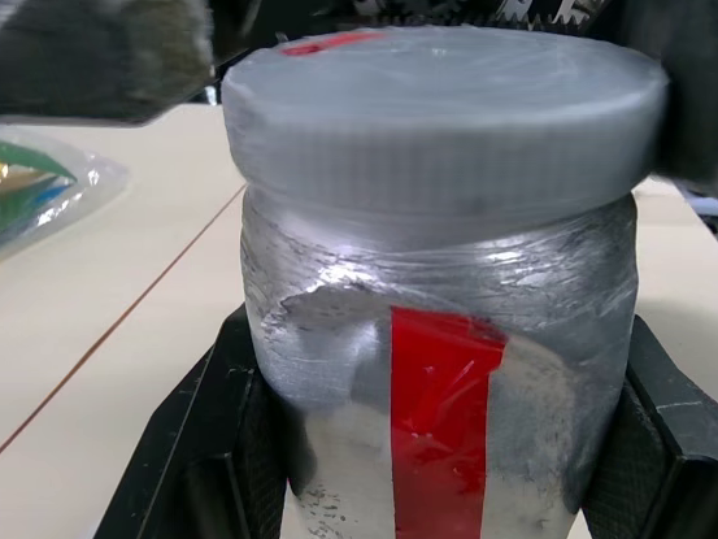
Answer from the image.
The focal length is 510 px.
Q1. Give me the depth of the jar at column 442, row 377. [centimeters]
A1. 5.6

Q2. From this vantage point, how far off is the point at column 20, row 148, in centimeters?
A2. 35.3

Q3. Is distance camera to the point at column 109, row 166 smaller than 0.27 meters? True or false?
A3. False

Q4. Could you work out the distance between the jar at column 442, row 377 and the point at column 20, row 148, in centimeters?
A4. 39.6

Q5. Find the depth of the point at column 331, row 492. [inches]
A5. 2.8

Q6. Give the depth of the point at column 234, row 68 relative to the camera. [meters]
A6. 0.063

